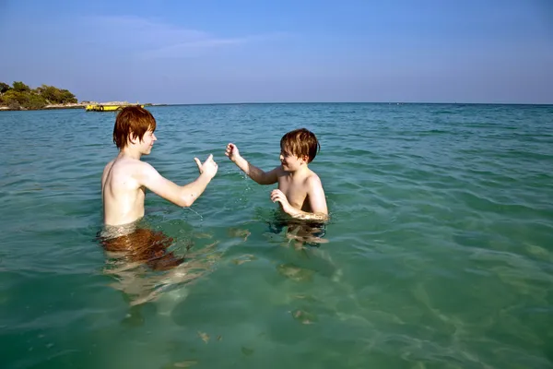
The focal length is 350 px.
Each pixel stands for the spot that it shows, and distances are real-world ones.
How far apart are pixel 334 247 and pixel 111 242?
6.89ft

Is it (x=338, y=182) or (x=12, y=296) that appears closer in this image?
(x=12, y=296)

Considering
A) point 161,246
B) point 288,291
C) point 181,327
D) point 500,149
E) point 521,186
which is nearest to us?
point 181,327

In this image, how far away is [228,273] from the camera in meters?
2.93

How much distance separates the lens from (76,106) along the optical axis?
74.4 meters

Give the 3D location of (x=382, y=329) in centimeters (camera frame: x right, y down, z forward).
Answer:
(68, 93, 228)

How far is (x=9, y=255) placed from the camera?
3.26 m

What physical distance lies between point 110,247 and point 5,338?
1202 mm

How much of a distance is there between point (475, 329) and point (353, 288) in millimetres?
836

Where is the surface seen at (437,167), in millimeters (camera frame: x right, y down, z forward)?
(3212, -341, 7082)

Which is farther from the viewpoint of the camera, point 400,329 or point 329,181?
point 329,181

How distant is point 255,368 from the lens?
1.94 meters

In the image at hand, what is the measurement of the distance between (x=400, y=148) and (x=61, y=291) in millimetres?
8822

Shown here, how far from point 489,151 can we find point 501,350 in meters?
8.11

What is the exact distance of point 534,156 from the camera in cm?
805

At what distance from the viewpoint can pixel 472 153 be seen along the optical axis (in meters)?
8.71

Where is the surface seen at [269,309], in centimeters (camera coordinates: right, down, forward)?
(-5, 86, 245)

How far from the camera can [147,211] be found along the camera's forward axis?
4480 millimetres

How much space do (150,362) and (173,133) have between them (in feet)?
46.4

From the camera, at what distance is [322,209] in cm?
388

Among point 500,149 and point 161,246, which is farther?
point 500,149

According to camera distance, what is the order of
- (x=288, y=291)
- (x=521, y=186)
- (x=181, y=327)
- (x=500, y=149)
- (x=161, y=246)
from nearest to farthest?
(x=181, y=327) → (x=288, y=291) → (x=161, y=246) → (x=521, y=186) → (x=500, y=149)

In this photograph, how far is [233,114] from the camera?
35.7 metres
